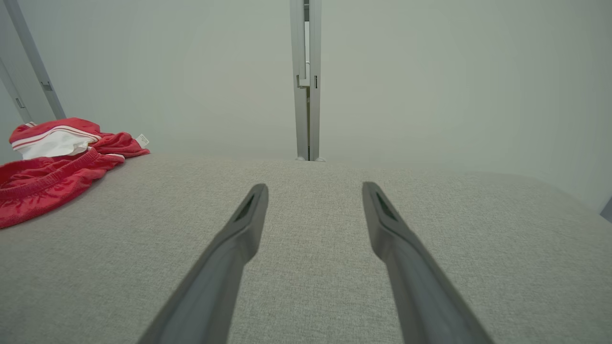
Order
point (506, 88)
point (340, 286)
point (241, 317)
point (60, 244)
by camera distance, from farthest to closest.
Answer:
point (506, 88)
point (60, 244)
point (340, 286)
point (241, 317)

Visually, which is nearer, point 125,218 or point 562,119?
point 125,218

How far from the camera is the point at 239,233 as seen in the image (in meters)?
0.081

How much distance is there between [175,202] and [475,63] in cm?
75.2

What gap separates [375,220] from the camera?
0.288ft

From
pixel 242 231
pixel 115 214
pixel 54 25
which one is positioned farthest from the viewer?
pixel 54 25

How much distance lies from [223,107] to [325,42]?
0.386 meters

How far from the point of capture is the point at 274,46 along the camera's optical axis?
2.189 feet

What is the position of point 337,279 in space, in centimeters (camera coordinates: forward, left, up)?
(23.4, -3.2, -10.7)

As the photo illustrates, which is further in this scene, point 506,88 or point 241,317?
point 506,88

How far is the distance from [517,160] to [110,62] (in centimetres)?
134.9

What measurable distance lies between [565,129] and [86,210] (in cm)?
109.7

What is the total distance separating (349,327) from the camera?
19.6cm

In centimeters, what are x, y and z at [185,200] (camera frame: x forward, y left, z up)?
(35.0, 18.0, -4.3)

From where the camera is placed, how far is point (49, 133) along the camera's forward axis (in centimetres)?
43.3

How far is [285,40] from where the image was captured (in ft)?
2.149

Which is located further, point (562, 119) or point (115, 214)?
point (562, 119)

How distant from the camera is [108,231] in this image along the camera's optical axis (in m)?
0.298

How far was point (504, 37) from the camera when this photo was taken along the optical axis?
556 millimetres

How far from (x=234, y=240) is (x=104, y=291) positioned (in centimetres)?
25.1

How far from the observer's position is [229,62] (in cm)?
71.1

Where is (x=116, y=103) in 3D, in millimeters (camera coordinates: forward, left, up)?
(854, 705, 256)

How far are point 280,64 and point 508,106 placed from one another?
643 mm
